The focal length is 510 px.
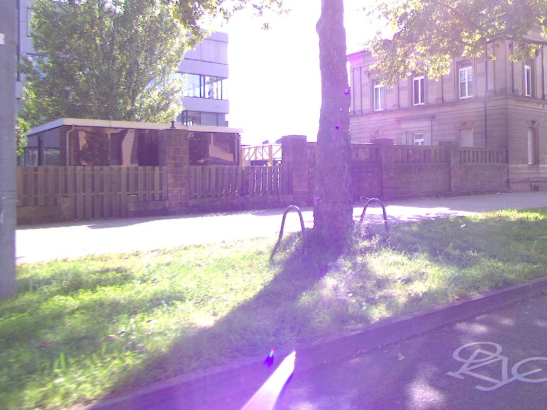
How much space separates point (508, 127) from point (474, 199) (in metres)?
8.26

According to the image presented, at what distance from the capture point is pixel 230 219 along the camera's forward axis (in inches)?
557

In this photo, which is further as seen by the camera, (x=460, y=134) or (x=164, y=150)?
(x=460, y=134)

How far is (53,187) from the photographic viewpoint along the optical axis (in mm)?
14227

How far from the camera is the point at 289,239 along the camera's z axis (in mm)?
8271

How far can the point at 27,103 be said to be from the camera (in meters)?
27.9

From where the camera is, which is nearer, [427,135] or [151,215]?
[151,215]

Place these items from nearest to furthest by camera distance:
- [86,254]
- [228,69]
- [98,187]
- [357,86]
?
[86,254] → [98,187] → [357,86] → [228,69]

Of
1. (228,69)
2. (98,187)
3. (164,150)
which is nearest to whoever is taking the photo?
(98,187)

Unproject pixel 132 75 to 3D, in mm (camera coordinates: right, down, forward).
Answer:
(-6515, -5795, 24094)

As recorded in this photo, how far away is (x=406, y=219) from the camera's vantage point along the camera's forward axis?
1332cm

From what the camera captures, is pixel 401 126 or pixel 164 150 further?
pixel 401 126

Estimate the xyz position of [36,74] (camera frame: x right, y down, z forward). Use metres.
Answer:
(-11.90, -6.40, 26.75)

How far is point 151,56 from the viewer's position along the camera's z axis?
26.4 meters

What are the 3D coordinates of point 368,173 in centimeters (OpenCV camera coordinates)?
(390, -126, 2074)

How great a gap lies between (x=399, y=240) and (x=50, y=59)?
2242cm

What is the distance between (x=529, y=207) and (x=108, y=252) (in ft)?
44.9

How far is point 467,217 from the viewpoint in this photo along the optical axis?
13.6 m

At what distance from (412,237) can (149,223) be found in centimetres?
733

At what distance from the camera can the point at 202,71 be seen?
53.7m

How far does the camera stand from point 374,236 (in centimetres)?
823

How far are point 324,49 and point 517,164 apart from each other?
896 inches

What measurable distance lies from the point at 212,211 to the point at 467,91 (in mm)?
19473
